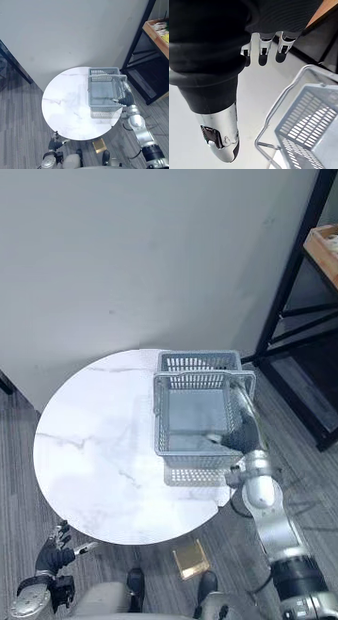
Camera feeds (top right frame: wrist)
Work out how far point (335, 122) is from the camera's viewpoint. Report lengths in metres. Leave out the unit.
0.418
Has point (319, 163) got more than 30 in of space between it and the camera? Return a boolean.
false
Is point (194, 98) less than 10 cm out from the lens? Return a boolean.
true
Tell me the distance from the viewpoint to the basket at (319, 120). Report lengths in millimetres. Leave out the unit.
433
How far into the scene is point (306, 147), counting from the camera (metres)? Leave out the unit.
0.417
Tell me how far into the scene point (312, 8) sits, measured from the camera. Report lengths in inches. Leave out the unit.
2.6
